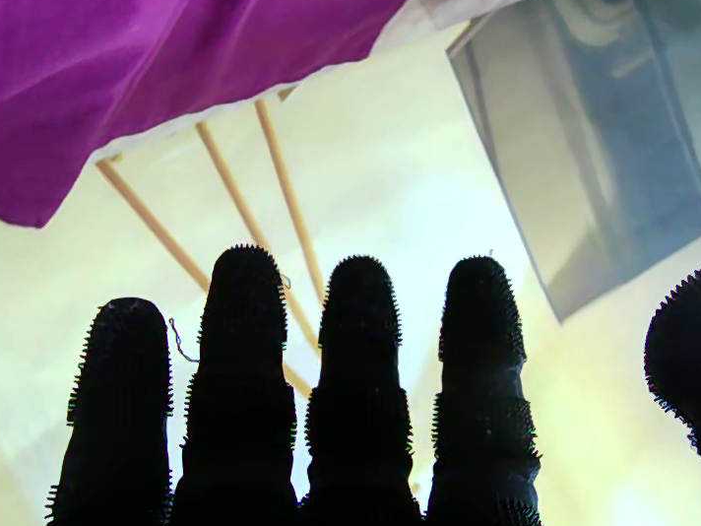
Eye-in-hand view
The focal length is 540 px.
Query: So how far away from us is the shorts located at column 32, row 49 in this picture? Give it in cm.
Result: Estimated at 22.0 centimeters.
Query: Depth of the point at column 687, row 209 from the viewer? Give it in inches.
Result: Maybe 31.2 inches.
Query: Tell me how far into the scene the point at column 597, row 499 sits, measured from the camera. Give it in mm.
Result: The depth is 680 millimeters.
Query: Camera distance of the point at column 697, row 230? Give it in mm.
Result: The depth is 799 millimeters.
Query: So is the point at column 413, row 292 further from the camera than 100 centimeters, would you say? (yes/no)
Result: no
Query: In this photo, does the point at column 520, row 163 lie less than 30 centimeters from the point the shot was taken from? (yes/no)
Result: no
